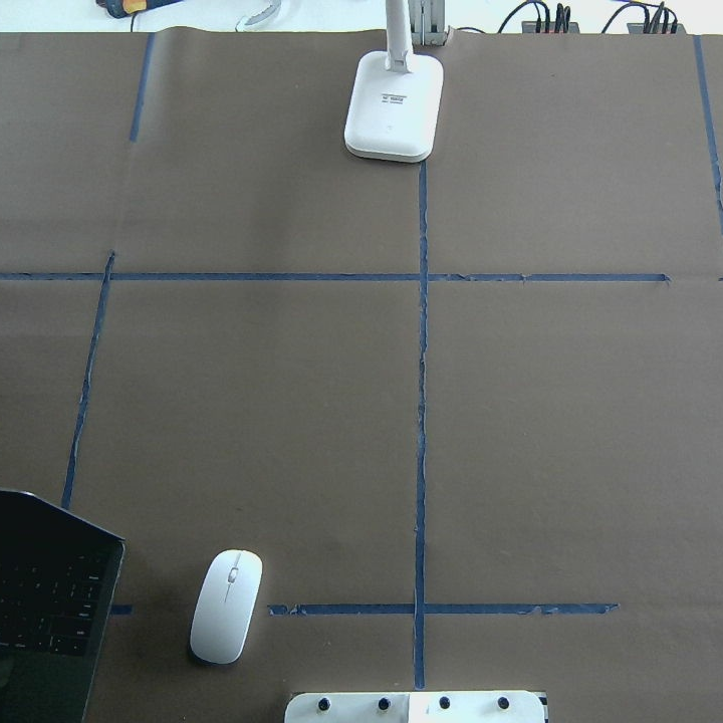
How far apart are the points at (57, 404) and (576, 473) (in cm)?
61.7
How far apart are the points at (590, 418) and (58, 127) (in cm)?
82.3
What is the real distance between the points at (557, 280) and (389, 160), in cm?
28.5
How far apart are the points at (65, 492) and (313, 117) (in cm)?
58.0
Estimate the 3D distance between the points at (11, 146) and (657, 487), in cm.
96.5
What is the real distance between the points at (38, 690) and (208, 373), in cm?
37.2
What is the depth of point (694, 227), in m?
0.930
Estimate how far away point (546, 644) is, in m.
0.748
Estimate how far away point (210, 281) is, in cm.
89.3
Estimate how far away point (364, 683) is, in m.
0.732
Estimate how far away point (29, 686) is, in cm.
71.4
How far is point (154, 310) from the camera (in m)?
0.881
